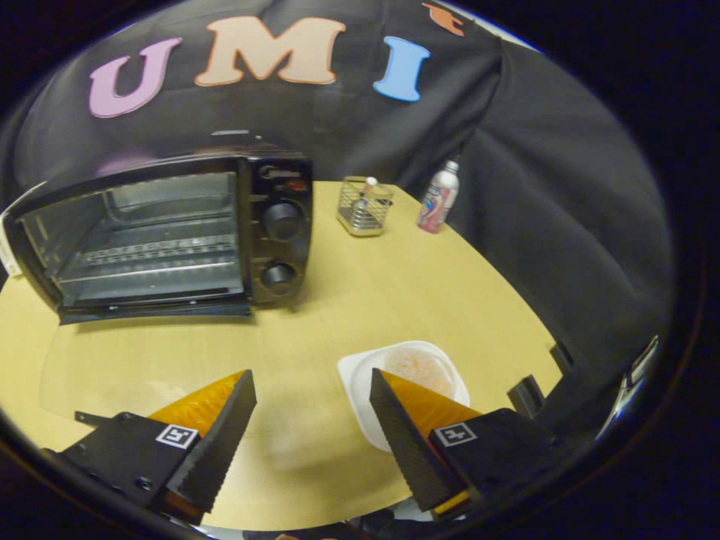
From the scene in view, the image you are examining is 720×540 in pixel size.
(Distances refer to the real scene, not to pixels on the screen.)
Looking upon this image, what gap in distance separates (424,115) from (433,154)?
17.0 centimetres

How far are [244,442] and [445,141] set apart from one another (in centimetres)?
100.2

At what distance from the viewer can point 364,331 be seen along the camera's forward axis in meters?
0.30

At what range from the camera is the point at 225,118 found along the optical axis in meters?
0.42

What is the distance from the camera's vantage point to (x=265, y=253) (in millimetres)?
220

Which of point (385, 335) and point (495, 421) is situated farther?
point (385, 335)

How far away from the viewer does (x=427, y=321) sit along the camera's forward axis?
13.54 inches

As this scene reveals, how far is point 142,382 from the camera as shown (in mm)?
149

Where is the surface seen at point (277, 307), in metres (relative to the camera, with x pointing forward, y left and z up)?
(0.289, 0.102, -0.054)

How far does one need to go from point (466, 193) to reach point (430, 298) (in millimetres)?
728

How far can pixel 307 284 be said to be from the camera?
33.6 cm

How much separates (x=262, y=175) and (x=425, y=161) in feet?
2.52

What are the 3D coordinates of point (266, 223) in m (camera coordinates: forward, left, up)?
(0.190, 0.076, 0.045)

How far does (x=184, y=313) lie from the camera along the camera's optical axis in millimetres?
210

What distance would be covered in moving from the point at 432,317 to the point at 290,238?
25.1 cm

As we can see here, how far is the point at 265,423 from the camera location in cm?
17.3

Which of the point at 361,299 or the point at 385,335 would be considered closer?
the point at 385,335

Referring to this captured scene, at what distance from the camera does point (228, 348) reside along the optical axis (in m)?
0.23

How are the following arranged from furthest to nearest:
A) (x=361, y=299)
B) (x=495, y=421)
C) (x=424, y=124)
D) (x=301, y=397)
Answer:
(x=424, y=124) > (x=361, y=299) > (x=301, y=397) > (x=495, y=421)

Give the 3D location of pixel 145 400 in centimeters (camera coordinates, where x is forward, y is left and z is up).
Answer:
(13.7, 20.4, -14.9)

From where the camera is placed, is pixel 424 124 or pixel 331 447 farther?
pixel 424 124

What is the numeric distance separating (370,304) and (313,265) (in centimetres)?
11.4

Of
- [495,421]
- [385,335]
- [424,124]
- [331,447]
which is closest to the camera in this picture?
[495,421]
